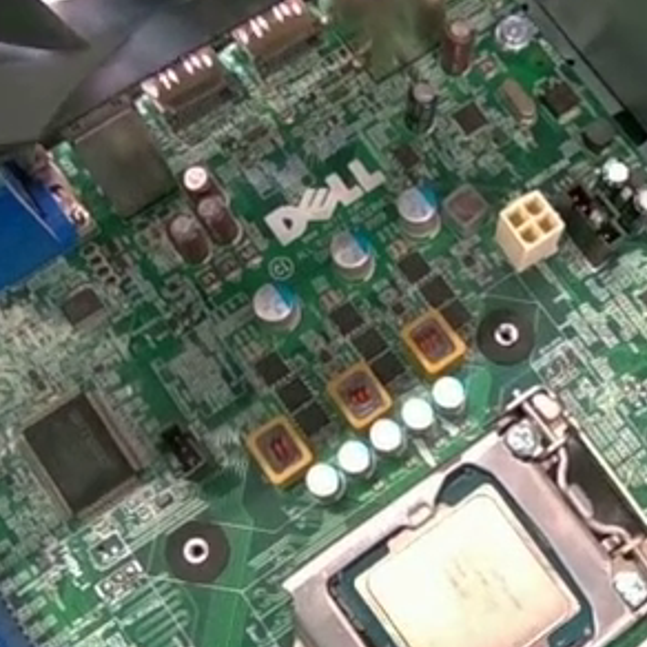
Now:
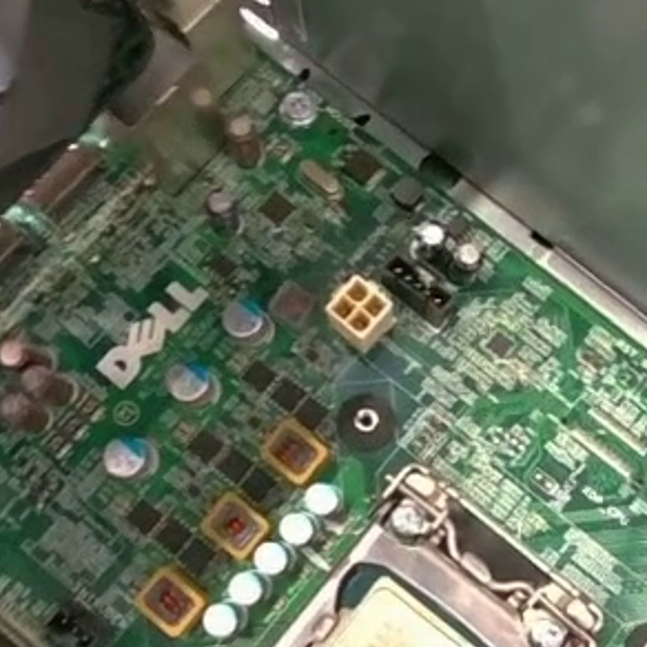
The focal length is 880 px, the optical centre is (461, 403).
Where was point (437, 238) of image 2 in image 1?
[621, 176]
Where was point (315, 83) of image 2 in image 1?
[532, 17]
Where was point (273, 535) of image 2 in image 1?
[394, 413]
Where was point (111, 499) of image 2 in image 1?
[246, 343]
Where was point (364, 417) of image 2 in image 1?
[505, 331]
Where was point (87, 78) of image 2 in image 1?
out of view
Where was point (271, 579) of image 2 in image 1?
[378, 457]
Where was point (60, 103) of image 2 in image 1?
out of view
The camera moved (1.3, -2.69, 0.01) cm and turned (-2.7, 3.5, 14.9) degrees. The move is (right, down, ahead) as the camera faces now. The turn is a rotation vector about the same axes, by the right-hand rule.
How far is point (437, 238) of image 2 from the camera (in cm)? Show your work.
In image 1: (621, 176)
Lens distortion: small
Corrected for the turn = (621, 176) rotated by (2.7, -3.5, -14.9) degrees = (499, 106)
Parallax in y = 106 - 238 = -132 px
Pixels from centre = 106 - 403 = -297 px
Depth = (focal length * move down - pixels from centre * move ahead) / parallax = (880 * (-2.69) - (-297) * 0.01) / (-132) = (-2367.2 - (-2.97)) / (-132) = -2364.23 / (-132) = 17.9 cm
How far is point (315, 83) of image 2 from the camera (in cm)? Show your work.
In image 1: (532, 17)
Lens distortion: small
Corrected for the turn = (532, 17) rotated by (2.7, -3.5, -14.9) degrees = (370, -32)
Parallax in y = -32 - 83 = -115 px
Pixels from centre = -32 - 403 = -435 px
Depth = (focal length * move down - pixels from centre * move ahead) / parallax = (880 * (-2.69) - (-435) * 0.01) / (-115) = (-2367.2 - (-4.35)) / (-115) = -2362.85 / (-115) = 20.5 cm
